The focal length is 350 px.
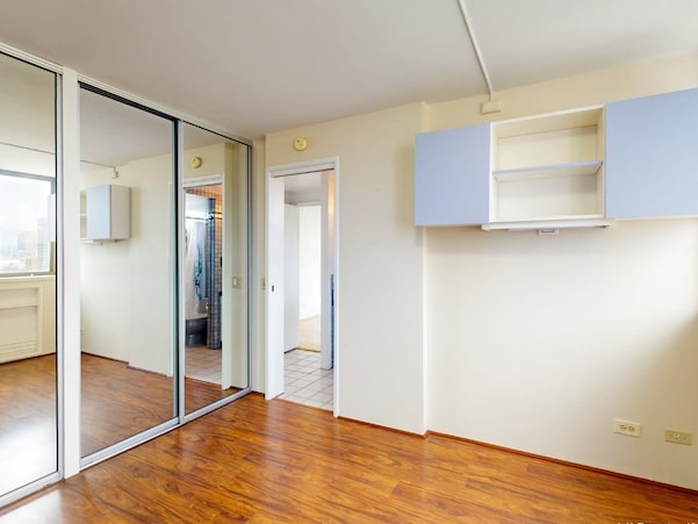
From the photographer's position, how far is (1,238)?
81.4 inches

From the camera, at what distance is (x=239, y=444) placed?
104 inches

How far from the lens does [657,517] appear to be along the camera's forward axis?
1.86 m

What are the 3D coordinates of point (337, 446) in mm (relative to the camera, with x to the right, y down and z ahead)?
(-85, 1374, 2612)

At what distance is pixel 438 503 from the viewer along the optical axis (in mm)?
1993

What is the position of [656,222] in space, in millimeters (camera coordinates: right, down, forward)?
(1867, -240, 2086)

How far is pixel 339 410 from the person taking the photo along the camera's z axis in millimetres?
3082

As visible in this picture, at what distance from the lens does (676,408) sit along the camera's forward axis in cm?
208

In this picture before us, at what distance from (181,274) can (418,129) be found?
90.1 inches

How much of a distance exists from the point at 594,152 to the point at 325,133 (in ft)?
6.73

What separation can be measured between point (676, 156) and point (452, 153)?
3.86ft

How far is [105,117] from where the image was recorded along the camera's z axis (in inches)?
101

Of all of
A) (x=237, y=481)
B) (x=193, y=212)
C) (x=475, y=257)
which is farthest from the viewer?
(x=193, y=212)

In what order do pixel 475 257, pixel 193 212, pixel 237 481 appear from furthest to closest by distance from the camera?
pixel 193 212, pixel 475 257, pixel 237 481

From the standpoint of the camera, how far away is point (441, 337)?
2.75 metres

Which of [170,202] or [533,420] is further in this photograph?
[170,202]

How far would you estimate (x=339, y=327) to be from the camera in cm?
306

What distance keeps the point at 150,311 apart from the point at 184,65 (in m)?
1.91

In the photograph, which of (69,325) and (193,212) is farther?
(193,212)

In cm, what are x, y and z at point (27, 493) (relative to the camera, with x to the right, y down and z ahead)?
(-186, 133, 205)

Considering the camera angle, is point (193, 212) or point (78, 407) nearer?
point (78, 407)

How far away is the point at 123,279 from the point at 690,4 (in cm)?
380

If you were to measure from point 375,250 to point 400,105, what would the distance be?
1.17 metres
